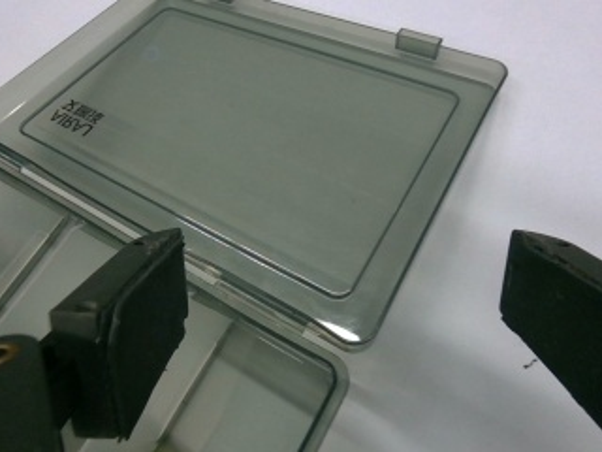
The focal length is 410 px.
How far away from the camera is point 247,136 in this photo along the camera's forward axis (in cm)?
18.9

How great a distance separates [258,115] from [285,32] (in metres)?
0.053

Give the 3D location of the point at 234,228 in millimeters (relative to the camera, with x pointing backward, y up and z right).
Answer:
(-169, -1, -27)

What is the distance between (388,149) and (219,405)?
121 mm

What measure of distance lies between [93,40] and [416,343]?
0.233 meters

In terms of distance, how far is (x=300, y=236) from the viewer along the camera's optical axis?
16.3 cm

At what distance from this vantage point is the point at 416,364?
0.459ft

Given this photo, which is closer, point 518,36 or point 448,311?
point 448,311

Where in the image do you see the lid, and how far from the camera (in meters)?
(239, 132), 0.191 meters

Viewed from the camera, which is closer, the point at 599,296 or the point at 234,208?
the point at 599,296

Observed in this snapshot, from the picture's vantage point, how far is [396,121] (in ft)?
0.584

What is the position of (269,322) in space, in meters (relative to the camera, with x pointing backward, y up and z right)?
(-0.112, -0.026, -0.008)

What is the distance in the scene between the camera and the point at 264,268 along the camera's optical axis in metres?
0.161

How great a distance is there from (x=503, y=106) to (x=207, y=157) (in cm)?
13.1

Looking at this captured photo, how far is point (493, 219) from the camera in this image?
0.155 meters

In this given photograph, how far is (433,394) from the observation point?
13.6 cm

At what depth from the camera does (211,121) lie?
0.196 metres

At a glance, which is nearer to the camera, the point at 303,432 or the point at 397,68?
the point at 303,432
